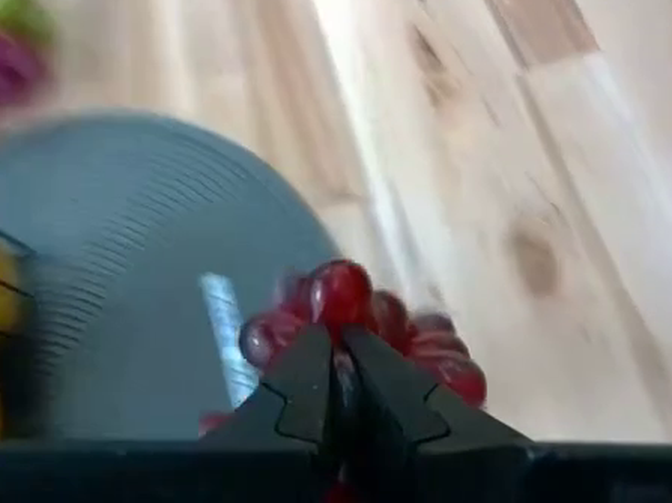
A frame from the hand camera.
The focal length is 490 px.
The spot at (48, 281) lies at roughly 0.270 meters from the camera.
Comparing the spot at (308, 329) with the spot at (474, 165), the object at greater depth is the spot at (474, 165).
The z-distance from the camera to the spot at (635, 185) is 0.236 meters.
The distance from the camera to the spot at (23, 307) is 0.264 meters.
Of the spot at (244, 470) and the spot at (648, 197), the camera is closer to the spot at (244, 470).
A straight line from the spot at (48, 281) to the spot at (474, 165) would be 0.244 meters long.
